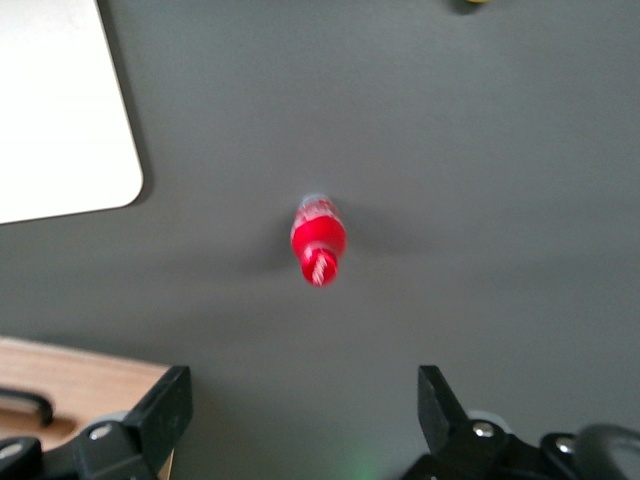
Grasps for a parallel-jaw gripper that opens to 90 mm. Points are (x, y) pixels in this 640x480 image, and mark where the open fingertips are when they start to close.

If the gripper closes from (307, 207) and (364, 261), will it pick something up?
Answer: No

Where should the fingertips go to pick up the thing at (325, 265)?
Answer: [[287, 221], [352, 281]]

